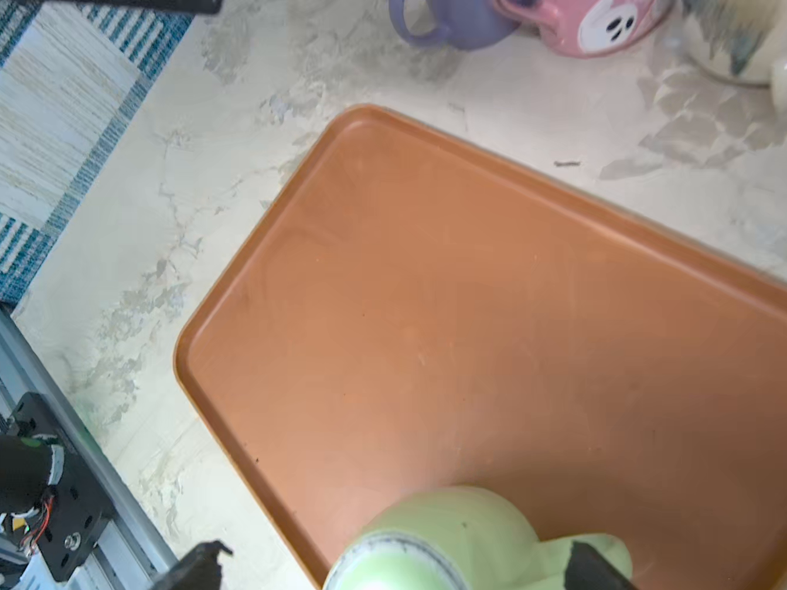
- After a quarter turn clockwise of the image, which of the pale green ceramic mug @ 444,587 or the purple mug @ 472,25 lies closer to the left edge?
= the pale green ceramic mug
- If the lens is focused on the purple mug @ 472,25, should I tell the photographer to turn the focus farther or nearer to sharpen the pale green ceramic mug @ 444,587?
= nearer
